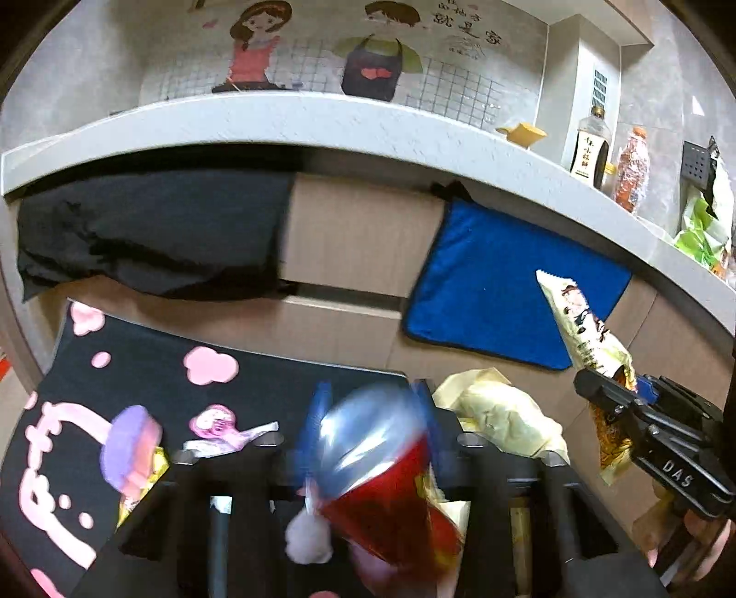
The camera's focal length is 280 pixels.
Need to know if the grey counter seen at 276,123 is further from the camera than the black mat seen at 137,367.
No
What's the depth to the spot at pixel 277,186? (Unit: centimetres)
About 25 cm
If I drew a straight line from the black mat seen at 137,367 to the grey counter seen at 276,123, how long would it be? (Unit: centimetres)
About 36 cm
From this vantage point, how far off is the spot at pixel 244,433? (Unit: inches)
About 11 in
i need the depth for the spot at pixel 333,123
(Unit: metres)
About 0.22 m
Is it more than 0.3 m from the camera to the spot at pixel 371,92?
Yes
